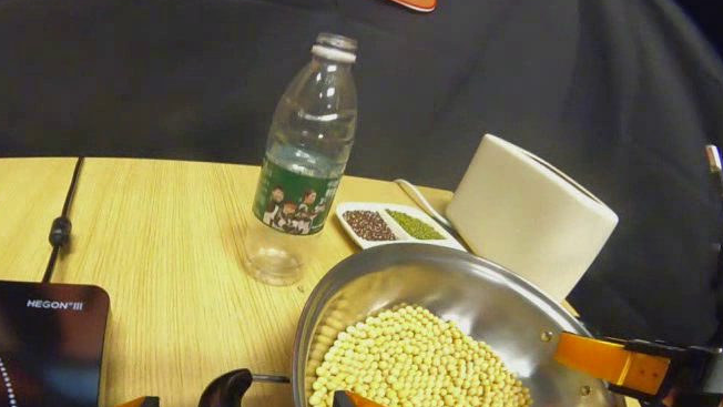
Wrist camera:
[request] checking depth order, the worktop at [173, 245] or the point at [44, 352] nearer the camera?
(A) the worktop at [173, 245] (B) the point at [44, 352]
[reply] (B) the point at [44, 352]
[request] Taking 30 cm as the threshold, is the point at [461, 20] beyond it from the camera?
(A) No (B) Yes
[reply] (B) Yes
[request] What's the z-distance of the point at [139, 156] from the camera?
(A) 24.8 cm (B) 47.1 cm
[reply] (B) 47.1 cm
